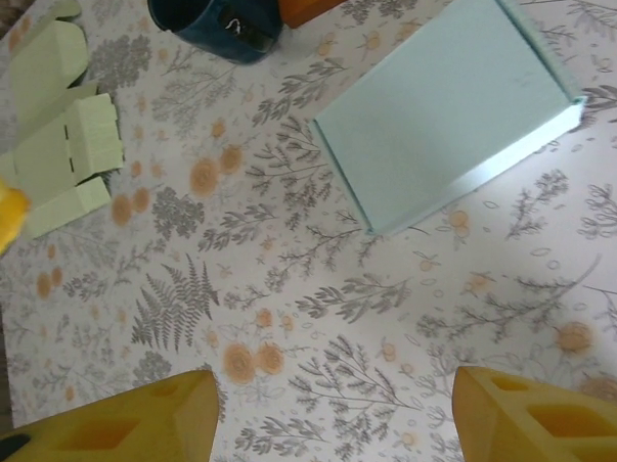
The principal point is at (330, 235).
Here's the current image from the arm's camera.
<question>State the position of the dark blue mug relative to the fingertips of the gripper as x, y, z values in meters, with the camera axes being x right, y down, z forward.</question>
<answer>-0.076, -0.201, 0.218</answer>
